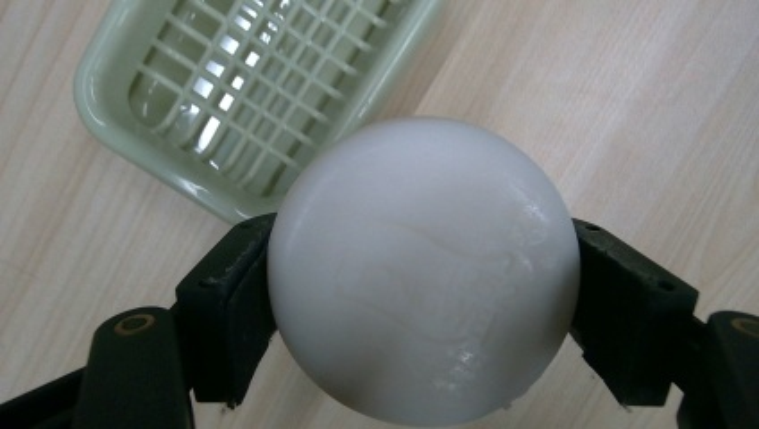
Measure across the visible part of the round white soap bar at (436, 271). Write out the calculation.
Actual size ≈ 6.2 cm
Edge pixels: (269, 271), (579, 271)
Size in the image = 579 − 269 = 310 px
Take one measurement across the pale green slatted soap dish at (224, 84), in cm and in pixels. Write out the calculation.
Actual size ≈ 9.2 cm
Edge pixels: (79, 111), (373, 111)
Size in the image = 373 − 79 = 294 px
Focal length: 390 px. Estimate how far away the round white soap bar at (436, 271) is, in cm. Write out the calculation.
Distance = focal length × actual size / size in the image = 390 × 6.2 / 310 = 7.8 cm
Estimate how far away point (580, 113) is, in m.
0.156
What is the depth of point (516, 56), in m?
0.154
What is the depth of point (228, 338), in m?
0.066
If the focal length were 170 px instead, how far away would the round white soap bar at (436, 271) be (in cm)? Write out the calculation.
Distance = focal length × actual size / size in the image = 170 × 6.2 / 310 = 3.4 cm
